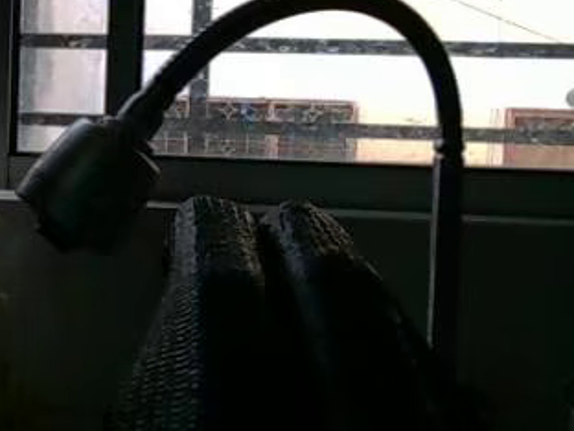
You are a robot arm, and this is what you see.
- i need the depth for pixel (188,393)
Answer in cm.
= 6.5
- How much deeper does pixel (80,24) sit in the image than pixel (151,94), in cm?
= 29.7
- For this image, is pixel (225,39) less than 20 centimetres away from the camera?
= no
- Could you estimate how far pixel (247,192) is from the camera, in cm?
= 58.2
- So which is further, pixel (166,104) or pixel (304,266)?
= pixel (166,104)
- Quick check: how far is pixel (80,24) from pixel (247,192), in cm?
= 20.5
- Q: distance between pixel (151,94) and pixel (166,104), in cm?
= 0.8
